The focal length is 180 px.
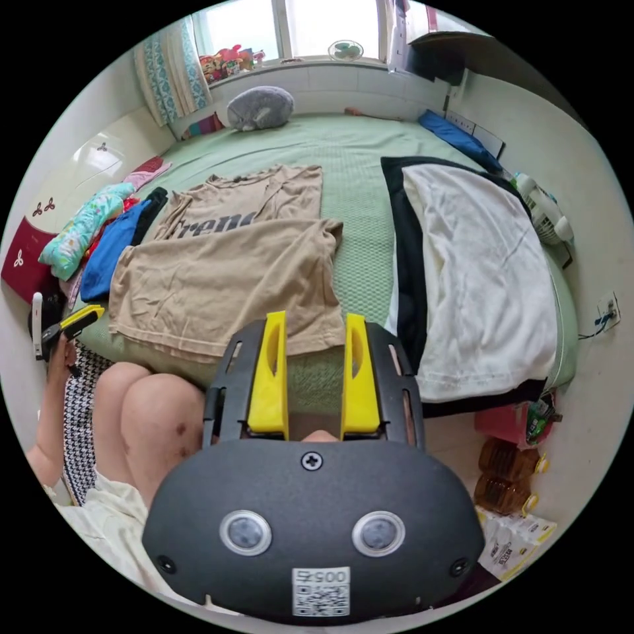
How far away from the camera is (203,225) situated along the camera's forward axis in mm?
322

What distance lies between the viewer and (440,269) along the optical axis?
0.447 ft

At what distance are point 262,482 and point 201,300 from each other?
0.278 meters

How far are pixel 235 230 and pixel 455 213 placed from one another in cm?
34.6

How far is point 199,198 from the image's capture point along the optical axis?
36.3 centimetres

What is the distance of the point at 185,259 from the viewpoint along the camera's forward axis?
0.958ft

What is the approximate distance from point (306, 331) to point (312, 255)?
9.9cm

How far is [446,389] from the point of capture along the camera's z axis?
0.111m

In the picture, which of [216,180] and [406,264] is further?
[216,180]

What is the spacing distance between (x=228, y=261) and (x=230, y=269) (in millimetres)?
22

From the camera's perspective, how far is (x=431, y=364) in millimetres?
116

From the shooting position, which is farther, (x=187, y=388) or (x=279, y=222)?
(x=279, y=222)

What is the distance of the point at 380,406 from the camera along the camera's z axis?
6.5 cm

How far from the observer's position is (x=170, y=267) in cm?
29.0

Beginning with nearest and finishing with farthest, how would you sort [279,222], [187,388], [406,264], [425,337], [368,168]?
[425,337], [406,264], [187,388], [279,222], [368,168]

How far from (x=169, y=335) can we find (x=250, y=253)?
0.613 ft

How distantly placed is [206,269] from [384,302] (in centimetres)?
28.8

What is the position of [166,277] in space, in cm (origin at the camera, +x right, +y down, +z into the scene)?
(-29.8, -8.3, 28.1)

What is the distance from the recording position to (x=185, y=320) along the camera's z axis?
0.785 feet

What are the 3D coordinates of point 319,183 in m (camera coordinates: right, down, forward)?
(0.001, -0.278, 0.316)

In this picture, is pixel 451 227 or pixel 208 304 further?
pixel 208 304

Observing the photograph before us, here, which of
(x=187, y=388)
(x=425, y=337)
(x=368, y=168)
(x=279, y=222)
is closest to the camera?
(x=425, y=337)

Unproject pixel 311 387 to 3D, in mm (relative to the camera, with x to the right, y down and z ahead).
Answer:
(-10, 82, 216)
